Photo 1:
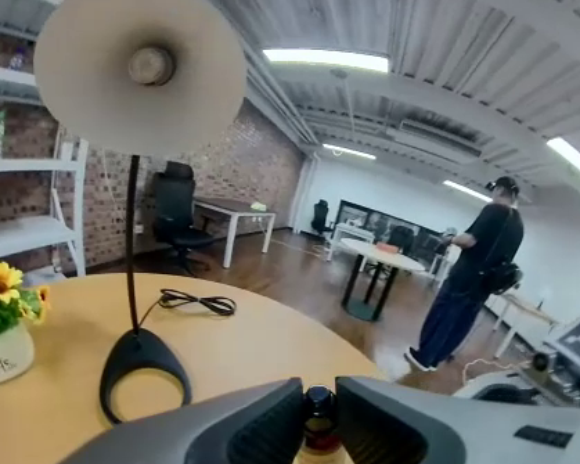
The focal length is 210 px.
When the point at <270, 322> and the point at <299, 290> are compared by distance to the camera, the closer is the point at <270, 322>.
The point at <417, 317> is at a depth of 8.0 feet.
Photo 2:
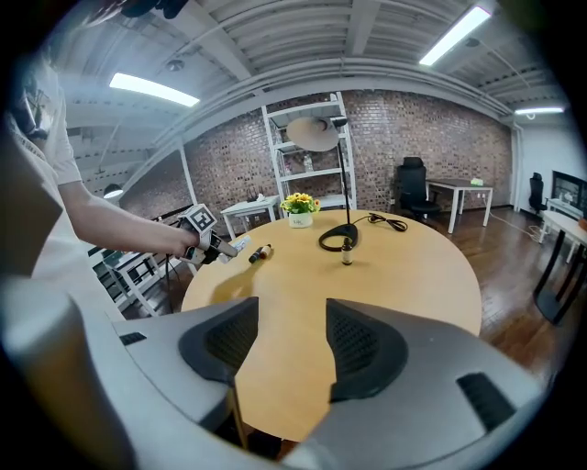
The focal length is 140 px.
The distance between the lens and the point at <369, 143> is 6.2 feet.
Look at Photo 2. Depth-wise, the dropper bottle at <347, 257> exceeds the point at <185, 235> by 0.2 feet.
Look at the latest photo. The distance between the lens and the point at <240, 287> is 1.2 feet.
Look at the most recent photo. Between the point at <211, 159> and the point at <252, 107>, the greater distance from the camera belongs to the point at <211, 159>.
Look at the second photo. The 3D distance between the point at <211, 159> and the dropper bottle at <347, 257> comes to 10.4 feet.
